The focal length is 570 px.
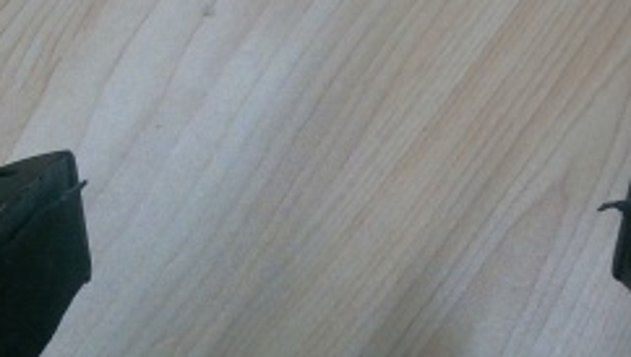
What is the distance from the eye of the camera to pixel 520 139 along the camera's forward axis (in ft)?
0.519

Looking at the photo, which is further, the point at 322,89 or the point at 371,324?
the point at 322,89

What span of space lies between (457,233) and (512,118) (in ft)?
0.129

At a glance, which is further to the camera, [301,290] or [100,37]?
[100,37]

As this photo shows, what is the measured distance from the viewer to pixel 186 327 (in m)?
0.134

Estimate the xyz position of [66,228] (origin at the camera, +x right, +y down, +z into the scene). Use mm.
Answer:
(-38, 8, 85)

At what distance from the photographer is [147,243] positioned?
0.142 m

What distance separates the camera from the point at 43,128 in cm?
15.3

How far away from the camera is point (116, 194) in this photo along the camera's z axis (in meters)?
0.146

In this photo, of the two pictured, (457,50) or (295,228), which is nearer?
(295,228)

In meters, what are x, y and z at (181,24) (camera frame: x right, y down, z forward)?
(-0.040, -0.046, 0.169)

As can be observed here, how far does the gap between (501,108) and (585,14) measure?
46 millimetres

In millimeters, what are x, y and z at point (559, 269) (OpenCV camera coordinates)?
(62, 23, 144)

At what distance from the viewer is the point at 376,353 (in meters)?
0.134

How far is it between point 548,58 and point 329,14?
6.7cm

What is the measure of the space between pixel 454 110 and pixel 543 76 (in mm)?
30

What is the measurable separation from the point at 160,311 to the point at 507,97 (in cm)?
11.1

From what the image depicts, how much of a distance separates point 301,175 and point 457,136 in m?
0.045

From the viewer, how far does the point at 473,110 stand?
16.1cm

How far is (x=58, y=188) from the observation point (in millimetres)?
84

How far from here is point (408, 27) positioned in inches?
6.77
